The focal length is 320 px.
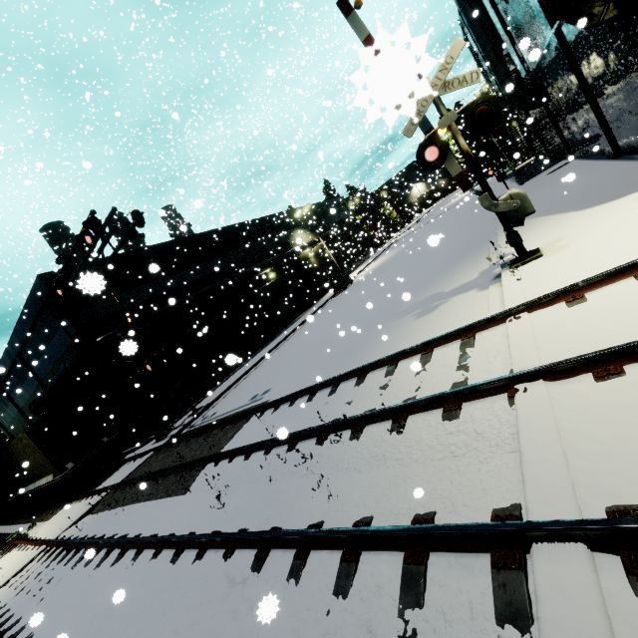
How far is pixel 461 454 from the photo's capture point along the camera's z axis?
12.3ft

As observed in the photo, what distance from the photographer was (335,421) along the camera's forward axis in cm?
593

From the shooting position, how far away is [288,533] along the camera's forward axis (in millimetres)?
3912

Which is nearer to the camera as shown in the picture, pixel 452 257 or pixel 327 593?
pixel 327 593

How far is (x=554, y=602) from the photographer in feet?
6.61

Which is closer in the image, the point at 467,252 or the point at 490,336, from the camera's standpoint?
the point at 490,336

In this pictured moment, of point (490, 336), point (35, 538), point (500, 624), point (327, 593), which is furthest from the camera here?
point (35, 538)

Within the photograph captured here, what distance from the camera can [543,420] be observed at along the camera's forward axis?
3.29 metres

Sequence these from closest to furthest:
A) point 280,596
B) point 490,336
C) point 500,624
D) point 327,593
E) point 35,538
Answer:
point 500,624 < point 327,593 < point 280,596 < point 490,336 < point 35,538

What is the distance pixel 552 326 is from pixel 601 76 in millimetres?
10698

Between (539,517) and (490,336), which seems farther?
(490,336)

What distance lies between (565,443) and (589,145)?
58.3 ft

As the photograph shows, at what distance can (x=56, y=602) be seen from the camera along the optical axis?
266 inches

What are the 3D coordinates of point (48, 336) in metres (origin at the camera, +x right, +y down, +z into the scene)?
(-17.39, 1.12, 20.50)

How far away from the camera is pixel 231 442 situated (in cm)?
957

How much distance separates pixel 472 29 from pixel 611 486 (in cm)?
2255

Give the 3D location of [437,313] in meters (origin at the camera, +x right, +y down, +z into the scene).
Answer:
(3.39, -0.16, 9.16)

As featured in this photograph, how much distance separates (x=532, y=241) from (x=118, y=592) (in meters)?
11.2

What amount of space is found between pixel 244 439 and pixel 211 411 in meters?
8.26

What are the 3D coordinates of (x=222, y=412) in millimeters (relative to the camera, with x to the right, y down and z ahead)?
(-4432, 4294, 14695)

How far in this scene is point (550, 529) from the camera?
2262mm

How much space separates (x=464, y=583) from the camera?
2490mm

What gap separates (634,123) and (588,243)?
6495 mm
